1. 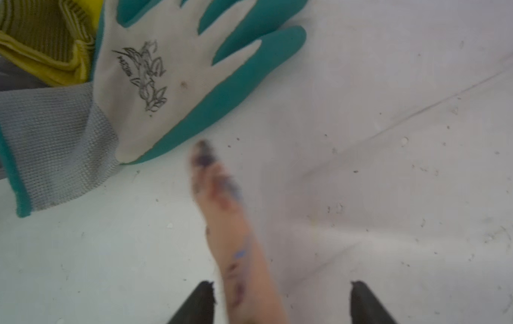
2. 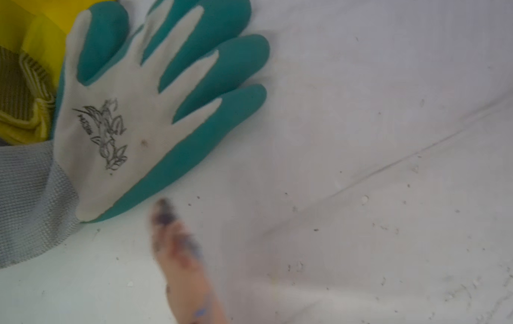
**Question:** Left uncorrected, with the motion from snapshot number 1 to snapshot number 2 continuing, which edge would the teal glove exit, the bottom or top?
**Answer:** bottom

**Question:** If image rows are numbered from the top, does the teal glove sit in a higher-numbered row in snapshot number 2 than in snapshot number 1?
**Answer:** yes

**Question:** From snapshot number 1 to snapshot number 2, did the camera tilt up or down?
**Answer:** up

